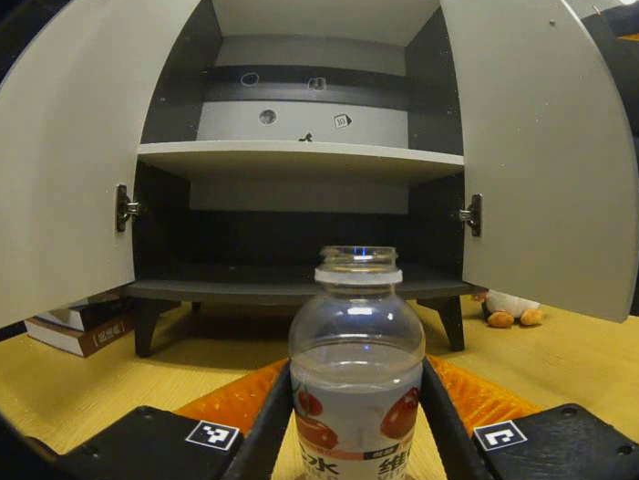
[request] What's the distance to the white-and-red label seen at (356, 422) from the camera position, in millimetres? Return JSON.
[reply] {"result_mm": 95}
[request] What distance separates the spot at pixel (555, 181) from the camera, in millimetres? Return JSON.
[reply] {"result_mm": 205}
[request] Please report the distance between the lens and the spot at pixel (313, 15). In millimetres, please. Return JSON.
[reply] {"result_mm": 468}
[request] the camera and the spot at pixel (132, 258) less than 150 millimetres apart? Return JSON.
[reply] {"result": false}
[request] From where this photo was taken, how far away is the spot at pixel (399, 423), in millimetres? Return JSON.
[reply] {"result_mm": 99}
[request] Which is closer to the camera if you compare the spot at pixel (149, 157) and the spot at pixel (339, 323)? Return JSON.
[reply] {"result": "spot at pixel (339, 323)"}
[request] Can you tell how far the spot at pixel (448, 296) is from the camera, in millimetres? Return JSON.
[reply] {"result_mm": 342}
